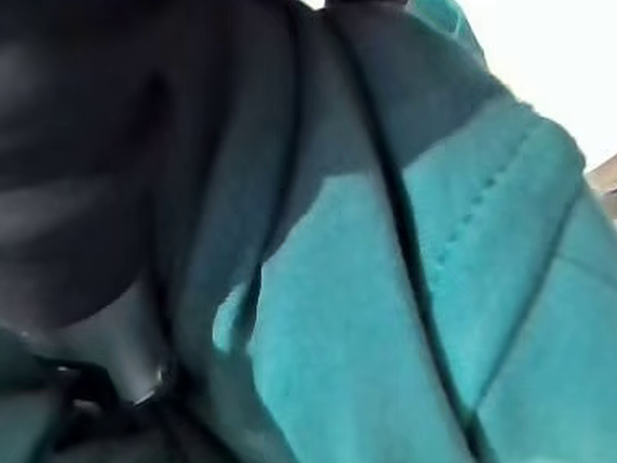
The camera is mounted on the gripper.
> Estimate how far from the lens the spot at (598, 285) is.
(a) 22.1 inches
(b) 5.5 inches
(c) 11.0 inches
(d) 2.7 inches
d
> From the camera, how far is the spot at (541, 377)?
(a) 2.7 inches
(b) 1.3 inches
a
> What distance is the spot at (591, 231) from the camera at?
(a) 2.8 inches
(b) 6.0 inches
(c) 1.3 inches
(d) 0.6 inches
a
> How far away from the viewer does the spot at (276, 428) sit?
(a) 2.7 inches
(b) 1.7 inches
a
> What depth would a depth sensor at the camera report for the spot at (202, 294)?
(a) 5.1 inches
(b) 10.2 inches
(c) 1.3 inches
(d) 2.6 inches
d
